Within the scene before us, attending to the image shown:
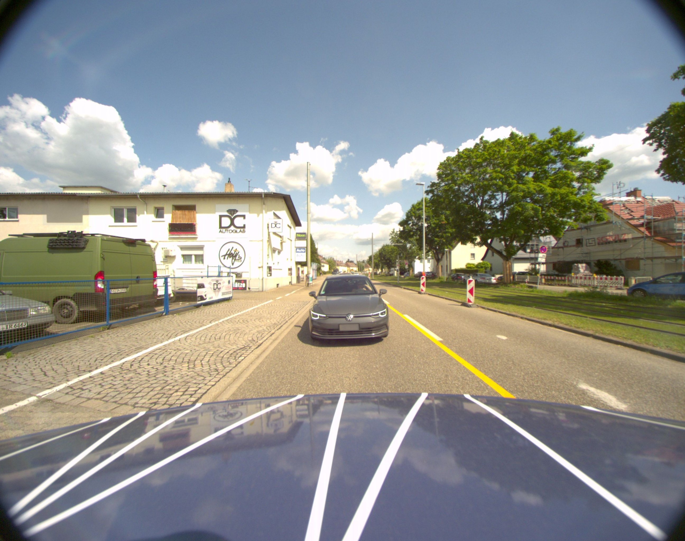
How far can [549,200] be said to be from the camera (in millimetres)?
17949

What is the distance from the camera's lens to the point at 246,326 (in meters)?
7.22

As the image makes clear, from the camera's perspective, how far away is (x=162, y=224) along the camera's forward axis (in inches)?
705

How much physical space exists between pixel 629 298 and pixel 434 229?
2777 cm

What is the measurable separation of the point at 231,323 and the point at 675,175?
18.6 m

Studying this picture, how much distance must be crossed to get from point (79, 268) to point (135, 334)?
8.20 ft

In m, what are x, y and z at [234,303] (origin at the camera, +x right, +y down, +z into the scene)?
(-5.62, 1.53, 12.39)

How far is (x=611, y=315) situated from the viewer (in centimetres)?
891

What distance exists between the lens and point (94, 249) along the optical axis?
6686 millimetres

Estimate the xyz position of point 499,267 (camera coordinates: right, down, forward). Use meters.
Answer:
(29.32, -1.05, 45.44)

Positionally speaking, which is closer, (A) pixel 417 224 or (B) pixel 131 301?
(B) pixel 131 301

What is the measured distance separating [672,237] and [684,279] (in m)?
18.9

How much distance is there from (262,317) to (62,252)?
561 centimetres

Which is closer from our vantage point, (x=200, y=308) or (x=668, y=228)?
(x=200, y=308)

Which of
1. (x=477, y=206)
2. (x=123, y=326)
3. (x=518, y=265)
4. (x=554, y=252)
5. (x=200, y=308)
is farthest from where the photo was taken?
(x=518, y=265)

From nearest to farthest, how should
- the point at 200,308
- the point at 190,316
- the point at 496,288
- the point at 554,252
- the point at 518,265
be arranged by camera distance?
1. the point at 190,316
2. the point at 200,308
3. the point at 496,288
4. the point at 554,252
5. the point at 518,265

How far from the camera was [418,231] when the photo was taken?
125 ft

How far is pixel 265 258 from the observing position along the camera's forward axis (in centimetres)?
1790

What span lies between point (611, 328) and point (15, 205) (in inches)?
1365

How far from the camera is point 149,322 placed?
24.9 feet

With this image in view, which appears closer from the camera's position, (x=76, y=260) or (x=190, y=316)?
(x=76, y=260)

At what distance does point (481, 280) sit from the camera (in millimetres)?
27136

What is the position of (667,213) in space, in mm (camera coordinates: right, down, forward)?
(31720, -5831, 23569)
